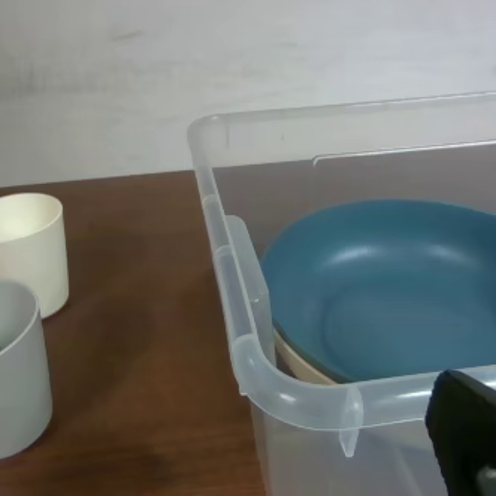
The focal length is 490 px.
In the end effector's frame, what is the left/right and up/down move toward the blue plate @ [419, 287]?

0.16 m to the right, then 0.12 m down

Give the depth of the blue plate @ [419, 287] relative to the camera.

~0.35 m

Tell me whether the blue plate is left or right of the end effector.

right

